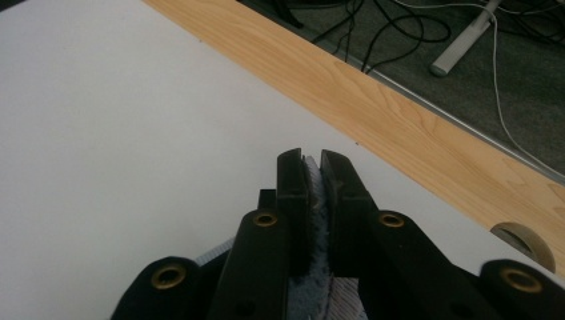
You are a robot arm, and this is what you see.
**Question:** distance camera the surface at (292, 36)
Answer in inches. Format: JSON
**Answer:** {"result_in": 13.7}

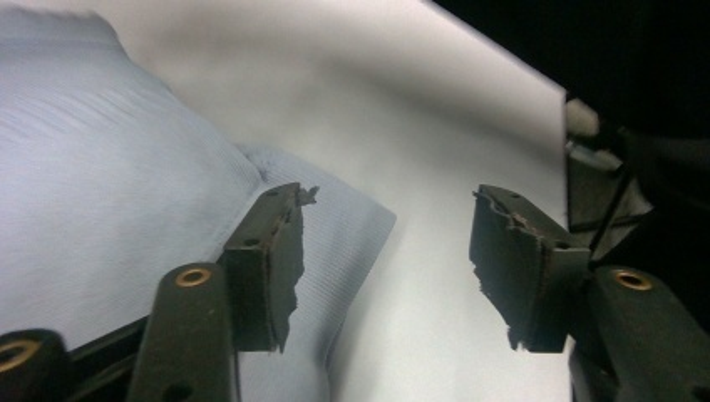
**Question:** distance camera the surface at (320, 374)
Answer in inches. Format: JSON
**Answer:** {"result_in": 5.4}

